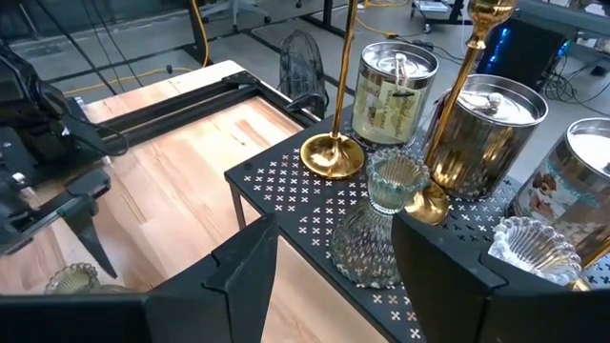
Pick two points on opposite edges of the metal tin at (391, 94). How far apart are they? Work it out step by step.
True size: about 7.0 cm
Endpoints: (356, 89), (425, 100)
Apparent size = sqrt((425 - 356)^2 + (100 - 89)^2) = 70 px
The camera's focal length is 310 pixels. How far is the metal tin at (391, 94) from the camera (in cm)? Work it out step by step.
Depth = focal length * true size / apparent size = 310 * 7.0 / 70 = 31.0 cm
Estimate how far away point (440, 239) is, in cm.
8.1
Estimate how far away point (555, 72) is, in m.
2.456
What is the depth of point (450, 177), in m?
0.287
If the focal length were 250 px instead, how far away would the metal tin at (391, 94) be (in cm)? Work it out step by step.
Depth = focal length * true size / apparent size = 250 * 7.0 / 70 = 25.0 cm
